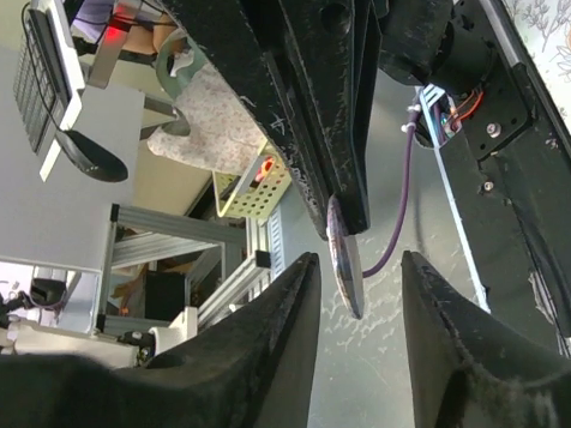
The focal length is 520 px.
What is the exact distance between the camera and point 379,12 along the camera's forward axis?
185mm

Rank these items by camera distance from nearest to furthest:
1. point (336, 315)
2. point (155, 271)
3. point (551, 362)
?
1. point (551, 362)
2. point (336, 315)
3. point (155, 271)

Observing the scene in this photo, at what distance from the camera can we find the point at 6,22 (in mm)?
2322

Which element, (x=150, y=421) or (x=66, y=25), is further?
(x=66, y=25)

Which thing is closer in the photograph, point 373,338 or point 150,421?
point 150,421

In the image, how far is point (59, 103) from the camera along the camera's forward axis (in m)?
0.732

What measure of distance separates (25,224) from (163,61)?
56.32 inches

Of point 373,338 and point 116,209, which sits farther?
point 116,209

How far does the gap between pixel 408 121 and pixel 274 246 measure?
347 mm

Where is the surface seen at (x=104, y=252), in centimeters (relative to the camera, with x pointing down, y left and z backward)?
(15.0, 70.4, -219.2)

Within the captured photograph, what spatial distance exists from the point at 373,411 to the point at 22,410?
567 mm

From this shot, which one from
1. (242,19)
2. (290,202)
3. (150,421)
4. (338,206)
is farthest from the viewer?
(290,202)

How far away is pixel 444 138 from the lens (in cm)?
54.2

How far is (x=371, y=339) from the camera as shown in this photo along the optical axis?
580 mm

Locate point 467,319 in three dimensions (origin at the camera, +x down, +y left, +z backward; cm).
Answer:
(1.9, -3.2, -8.8)

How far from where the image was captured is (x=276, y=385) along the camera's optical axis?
78 mm

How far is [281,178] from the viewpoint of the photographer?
0.829 meters

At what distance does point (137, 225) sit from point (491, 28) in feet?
6.525

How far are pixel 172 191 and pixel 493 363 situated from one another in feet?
9.183

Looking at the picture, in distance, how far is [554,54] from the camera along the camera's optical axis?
1.426 feet

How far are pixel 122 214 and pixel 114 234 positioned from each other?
0.316ft

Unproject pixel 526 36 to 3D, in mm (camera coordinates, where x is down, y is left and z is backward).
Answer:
(-173, -233, -469)

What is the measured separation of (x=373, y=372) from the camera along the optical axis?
56.7cm
